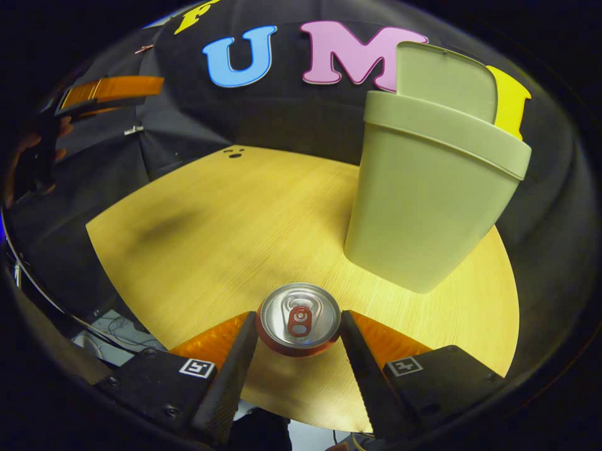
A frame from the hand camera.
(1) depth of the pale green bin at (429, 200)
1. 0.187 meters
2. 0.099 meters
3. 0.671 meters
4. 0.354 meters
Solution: 1.
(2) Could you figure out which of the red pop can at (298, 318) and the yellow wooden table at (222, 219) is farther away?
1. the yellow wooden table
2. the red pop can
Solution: 1.
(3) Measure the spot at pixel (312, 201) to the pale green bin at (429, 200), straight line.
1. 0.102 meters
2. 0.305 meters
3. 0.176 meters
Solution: 2.
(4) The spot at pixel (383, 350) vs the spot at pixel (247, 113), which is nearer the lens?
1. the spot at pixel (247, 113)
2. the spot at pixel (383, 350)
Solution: 2.
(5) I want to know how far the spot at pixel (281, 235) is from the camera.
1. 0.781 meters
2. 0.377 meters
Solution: 2.
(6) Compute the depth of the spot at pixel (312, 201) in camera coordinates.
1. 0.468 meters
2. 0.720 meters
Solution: 1.
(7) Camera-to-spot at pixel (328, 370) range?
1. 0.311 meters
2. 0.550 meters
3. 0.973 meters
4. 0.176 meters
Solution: 4.
